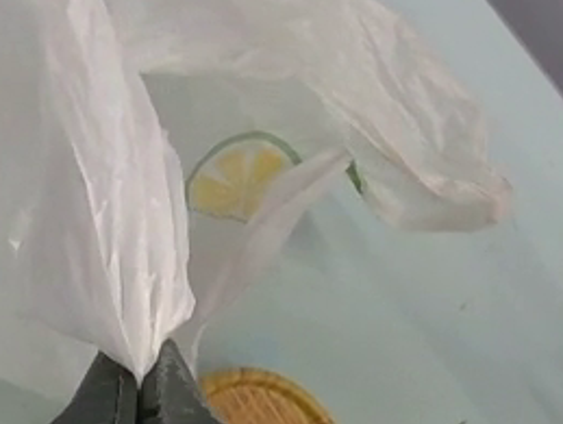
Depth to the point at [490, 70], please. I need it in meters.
0.736
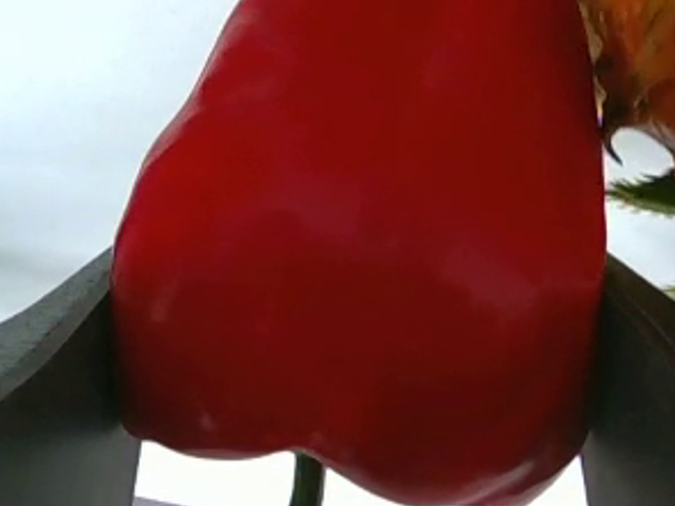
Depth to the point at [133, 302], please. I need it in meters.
0.111
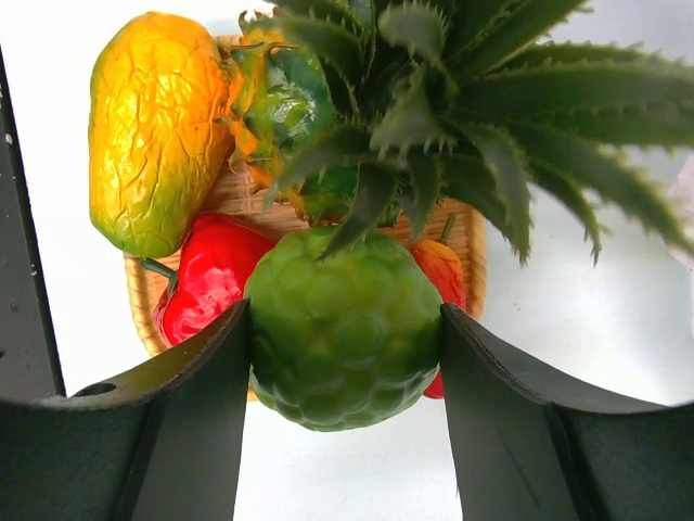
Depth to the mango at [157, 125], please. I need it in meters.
0.182
